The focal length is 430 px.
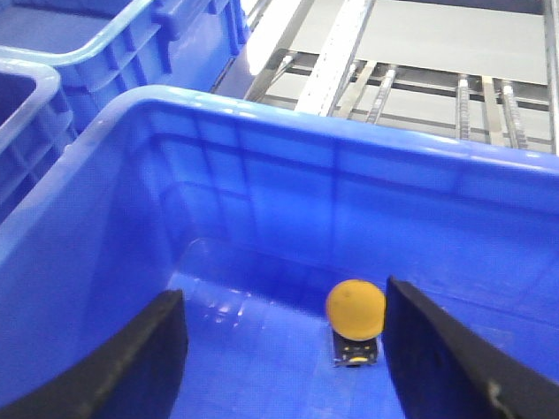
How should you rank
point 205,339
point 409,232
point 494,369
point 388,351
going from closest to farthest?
point 494,369 → point 388,351 → point 409,232 → point 205,339

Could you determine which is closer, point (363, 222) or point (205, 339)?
point (363, 222)

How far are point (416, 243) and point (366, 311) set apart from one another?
63mm

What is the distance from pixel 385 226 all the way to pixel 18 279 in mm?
212

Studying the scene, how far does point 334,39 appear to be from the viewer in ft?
1.865

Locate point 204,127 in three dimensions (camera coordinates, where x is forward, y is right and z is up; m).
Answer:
(0.272, -0.047, 0.051)

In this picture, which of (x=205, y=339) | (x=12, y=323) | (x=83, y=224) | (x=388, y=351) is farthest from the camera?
(x=205, y=339)

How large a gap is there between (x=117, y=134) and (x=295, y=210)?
0.419 ft

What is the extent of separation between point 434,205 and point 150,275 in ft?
0.701

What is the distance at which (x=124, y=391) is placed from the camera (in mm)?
77

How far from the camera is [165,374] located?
0.327 ft

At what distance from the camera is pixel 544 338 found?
31.4 cm

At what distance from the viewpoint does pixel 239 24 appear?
530 millimetres

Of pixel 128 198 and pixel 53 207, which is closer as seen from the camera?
pixel 53 207

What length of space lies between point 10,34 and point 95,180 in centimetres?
46.0

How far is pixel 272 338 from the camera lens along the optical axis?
33.0 centimetres

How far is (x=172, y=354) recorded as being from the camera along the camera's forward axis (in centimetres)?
10.3

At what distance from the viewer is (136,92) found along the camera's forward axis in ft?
0.893

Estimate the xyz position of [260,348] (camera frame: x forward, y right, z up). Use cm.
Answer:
(32.5, -1.4, -10.3)

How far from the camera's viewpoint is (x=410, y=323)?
0.097 meters

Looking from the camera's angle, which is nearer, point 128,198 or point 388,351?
point 388,351

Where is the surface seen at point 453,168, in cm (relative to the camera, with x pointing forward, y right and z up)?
(22.9, 9.2, 2.2)

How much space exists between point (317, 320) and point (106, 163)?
190 millimetres
